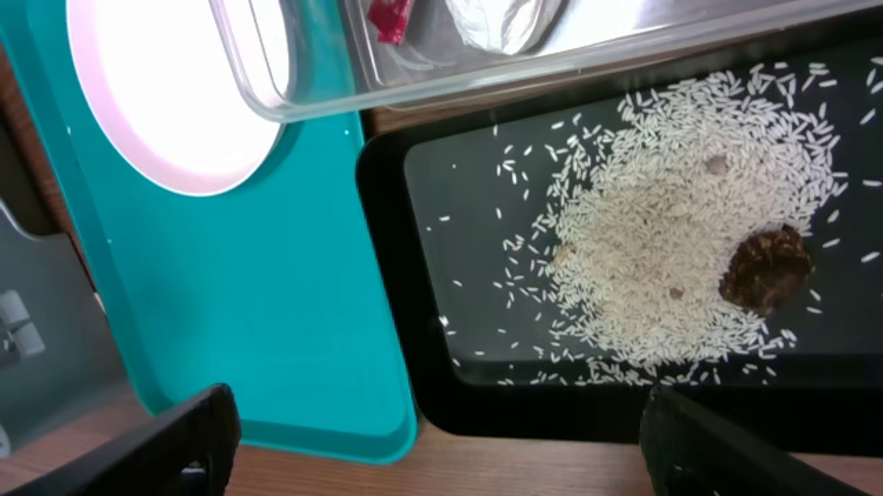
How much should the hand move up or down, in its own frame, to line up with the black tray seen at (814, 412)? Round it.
10 centimeters down.

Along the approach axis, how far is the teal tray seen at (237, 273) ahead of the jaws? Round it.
Approximately 24 centimeters.

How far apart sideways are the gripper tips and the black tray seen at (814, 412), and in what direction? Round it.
19 centimeters to the right.

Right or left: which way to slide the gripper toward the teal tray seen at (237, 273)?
Left.

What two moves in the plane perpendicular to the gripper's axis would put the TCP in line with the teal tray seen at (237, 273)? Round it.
16 centimeters to the left, then 10 centimeters down.

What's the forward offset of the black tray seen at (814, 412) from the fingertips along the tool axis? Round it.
Approximately 10 centimeters.

